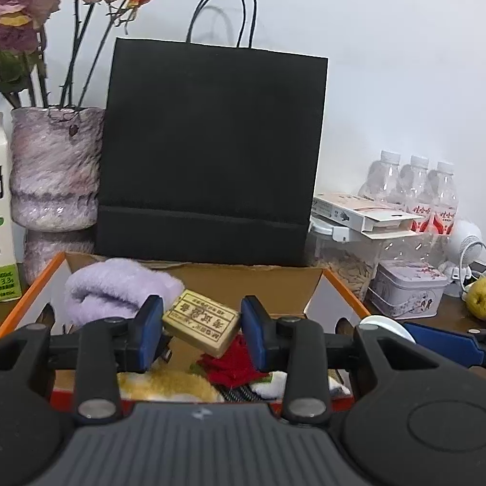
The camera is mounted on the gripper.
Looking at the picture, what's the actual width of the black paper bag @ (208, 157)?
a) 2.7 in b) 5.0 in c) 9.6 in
c
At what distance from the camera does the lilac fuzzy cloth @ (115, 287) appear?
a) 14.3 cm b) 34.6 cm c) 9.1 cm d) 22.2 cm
d
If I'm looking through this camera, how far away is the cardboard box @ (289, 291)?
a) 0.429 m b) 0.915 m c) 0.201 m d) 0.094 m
a
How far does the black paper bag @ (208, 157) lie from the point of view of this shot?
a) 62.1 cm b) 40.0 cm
b
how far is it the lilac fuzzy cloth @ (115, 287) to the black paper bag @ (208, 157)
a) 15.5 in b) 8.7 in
b
